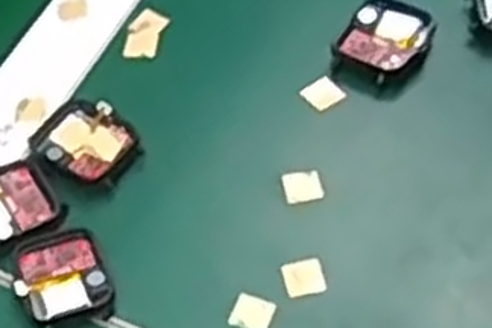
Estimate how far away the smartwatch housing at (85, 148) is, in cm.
47.8
